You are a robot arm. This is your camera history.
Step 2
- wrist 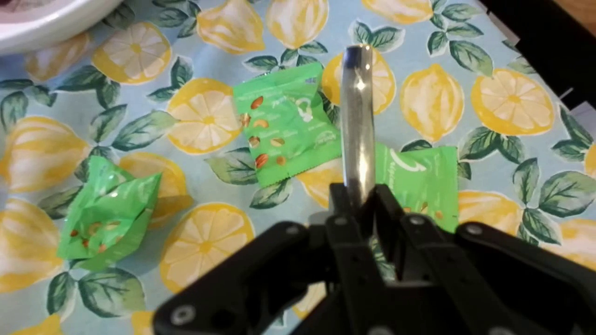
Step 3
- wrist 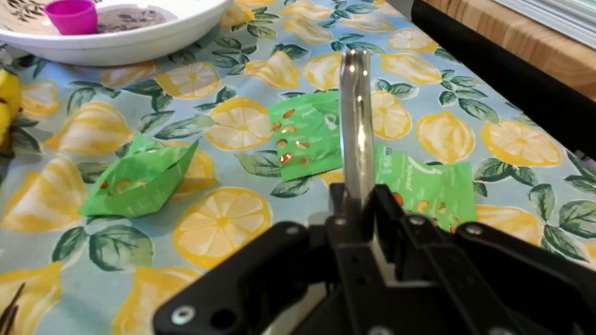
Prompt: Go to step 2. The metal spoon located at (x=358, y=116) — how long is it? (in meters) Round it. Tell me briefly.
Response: I'd put the metal spoon located at (x=358, y=116) at 0.08 metres.

